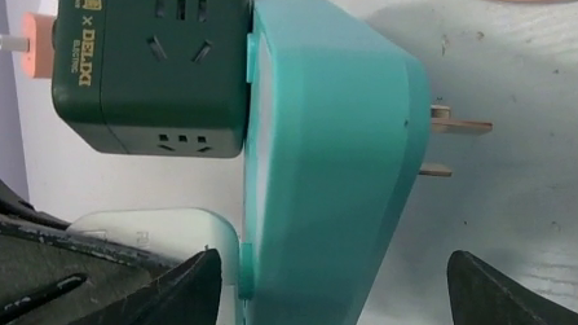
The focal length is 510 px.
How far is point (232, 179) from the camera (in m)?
0.305
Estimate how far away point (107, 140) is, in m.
0.163
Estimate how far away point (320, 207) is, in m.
0.112
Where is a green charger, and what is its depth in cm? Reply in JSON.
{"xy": [151, 27], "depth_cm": 15.2}
